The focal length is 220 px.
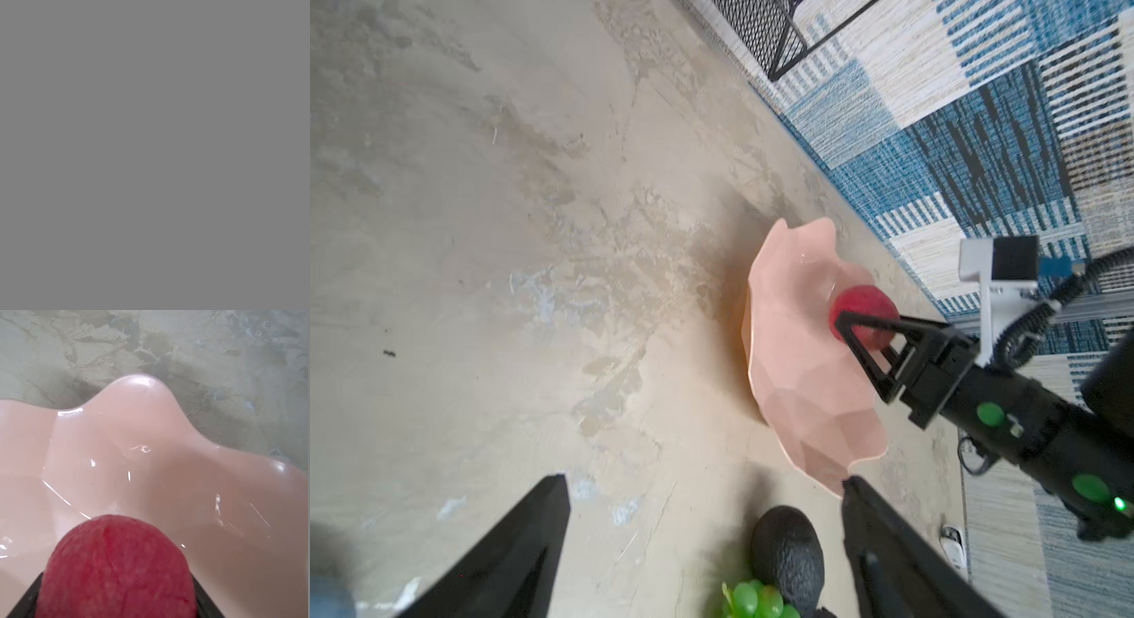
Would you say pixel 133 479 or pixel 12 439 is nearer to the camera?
pixel 12 439

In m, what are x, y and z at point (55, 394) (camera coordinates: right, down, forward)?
(-0.093, -0.061, 0.192)

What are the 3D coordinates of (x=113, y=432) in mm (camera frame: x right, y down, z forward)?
(-28, -20, 143)

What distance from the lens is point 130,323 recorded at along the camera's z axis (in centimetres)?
21.5

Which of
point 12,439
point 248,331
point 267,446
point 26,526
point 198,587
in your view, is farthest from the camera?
point 248,331

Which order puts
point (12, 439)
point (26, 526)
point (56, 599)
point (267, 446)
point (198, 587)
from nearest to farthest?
point (56, 599), point (198, 587), point (12, 439), point (26, 526), point (267, 446)

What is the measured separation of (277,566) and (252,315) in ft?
0.68

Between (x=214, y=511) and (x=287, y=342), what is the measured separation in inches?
6.69

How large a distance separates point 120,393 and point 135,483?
0.201 feet

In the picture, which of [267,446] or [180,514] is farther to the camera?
[267,446]

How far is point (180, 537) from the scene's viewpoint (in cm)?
16.1

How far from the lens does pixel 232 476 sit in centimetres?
13.7

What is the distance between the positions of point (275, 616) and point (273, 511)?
2.09 inches

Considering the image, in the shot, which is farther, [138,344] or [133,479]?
[138,344]

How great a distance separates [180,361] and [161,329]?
3.7cm

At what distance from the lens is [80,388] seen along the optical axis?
7.70 inches

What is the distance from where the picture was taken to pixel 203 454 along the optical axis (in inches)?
5.50

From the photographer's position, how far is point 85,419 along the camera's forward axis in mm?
138

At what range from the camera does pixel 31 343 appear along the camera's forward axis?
201 millimetres

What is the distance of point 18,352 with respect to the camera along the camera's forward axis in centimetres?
19.8

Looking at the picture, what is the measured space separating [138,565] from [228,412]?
0.17m

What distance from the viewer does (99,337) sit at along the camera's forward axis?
0.684 feet

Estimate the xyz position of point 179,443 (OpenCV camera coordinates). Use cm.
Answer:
(1.5, -1.2, 14.1)
